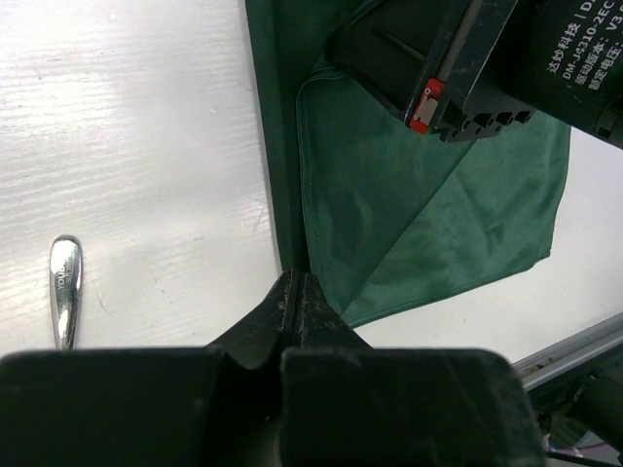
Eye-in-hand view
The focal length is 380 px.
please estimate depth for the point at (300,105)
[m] It's 0.215m away.
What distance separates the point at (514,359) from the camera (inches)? Approximately 15.0in.
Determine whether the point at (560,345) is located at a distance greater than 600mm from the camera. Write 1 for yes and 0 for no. 0
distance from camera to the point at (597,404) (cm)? About 40.5cm from the camera.
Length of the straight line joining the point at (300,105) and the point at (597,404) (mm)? Roughly 445mm in a straight line.
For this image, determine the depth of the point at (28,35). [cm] Approximately 16.6cm.
